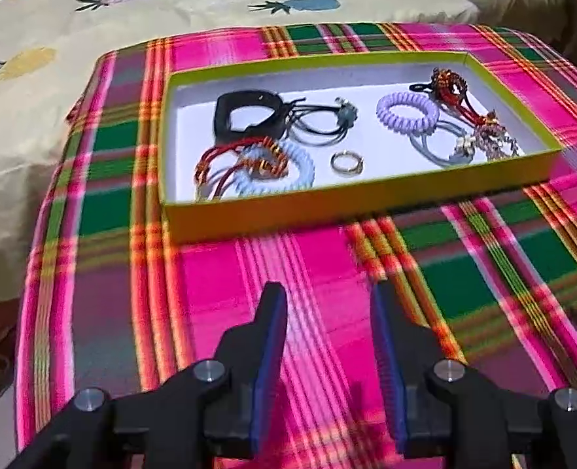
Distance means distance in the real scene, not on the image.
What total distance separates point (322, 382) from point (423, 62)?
295 mm

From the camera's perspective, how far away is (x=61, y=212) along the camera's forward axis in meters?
0.244

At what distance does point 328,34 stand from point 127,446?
43.4 cm

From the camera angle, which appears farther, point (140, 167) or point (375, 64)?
point (375, 64)

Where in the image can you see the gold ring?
[347,162]

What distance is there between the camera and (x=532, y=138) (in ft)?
0.902

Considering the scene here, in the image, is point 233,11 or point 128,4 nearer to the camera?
point 233,11

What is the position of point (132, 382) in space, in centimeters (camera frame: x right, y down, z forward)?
(-7.7, 7.3, 17.8)

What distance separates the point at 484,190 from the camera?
255 millimetres

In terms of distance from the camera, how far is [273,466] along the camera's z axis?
15.7 cm

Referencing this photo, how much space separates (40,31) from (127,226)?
2.259ft

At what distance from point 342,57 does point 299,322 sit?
0.231m

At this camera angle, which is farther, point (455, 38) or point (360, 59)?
point (455, 38)

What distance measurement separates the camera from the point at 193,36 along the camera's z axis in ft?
1.317

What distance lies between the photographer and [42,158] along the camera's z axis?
40.8cm

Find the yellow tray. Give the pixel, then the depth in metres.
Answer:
(366, 201), 0.234 metres

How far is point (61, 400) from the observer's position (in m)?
0.167

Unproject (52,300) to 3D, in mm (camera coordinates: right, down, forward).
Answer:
(-137, 41, 202)

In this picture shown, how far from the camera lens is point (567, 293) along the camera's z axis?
0.676 feet
